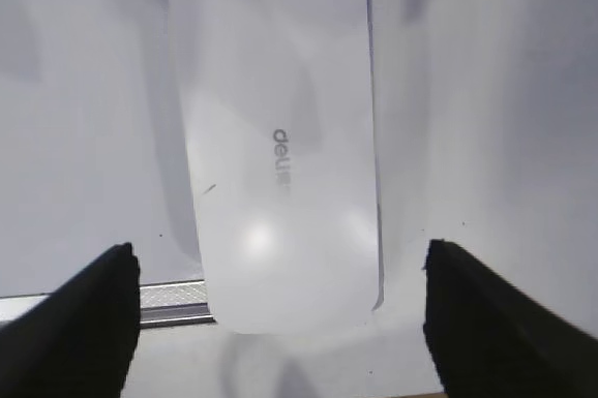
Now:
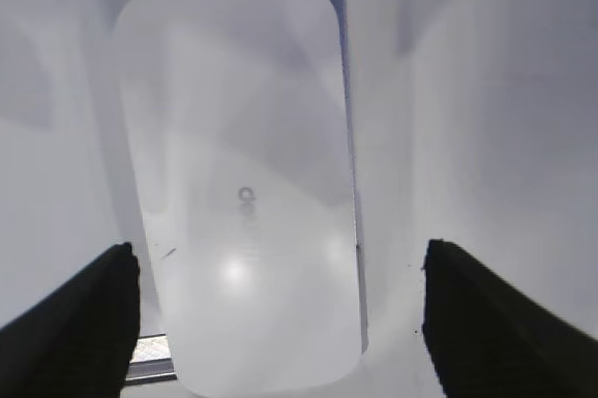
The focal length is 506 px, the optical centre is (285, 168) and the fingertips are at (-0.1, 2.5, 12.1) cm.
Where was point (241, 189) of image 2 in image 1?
[276, 131]
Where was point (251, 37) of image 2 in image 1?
out of view
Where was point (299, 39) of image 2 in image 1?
[331, 1]
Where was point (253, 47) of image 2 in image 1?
[290, 8]
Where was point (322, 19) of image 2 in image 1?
out of view
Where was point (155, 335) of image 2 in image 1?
[193, 280]
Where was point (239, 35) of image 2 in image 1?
out of view
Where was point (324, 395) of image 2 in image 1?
[339, 352]
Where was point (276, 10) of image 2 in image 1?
out of view
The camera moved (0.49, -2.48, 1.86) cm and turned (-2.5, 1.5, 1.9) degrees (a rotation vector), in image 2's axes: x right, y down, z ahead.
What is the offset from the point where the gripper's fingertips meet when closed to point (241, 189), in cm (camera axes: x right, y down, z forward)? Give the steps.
Match in image 1: (276, 131)
Lens distortion: small
With the camera's turn undone = (276, 131) rotated by (2.5, -1.5, -1.9) degrees = (261, 109)
Shift in y = 109 - 189 = -80 px
Pixels from centre = 109 - 168 = -59 px
Depth = (focal length × move down - pixels from centre × move ahead) / shift = (506 × (-2.48) - (-59) × 1.86) / (-80) = (-1254.88 - (-109.74)) / (-80) = -1145.14 / (-80) = 14.3 cm
Right of the camera = (x - centre x) × depth / focal length = (241 - 285) × 14.3 / 506 = -1.2 cm
Down from the camera = (y - centre y) × depth / focal length = (189 - 168) × 14.3 / 506 = 0.6 cm
From the fingertips = (right, down, depth) - fingertips = (-1.2, 0.6, 14.3) - (-0.1, 2.5, 12.1) = (-1.1, -1.9, 2.2) cm
Between the fingers? no
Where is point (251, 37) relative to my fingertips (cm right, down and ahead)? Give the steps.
Match in image 1: out of view, so can't triangulate
Depth by eye ≈ 14.6 cm
Right of the camera = (x - centre x) × depth / focal length = (251 - 285) × 14.6 / 506 = -1.0 cm
Down from the camera = (y - centre y) × depth / focal length = (37 - 168) × 14.6 / 506 = -3.8 cm
From the fingertips = (right, down, depth) - fingertips = (-1.0, -3.8, 14.6) - (-0.1, 2.5, 12.1) = (-0.9, -6.3, 2.5) cm
Between the fingers? no
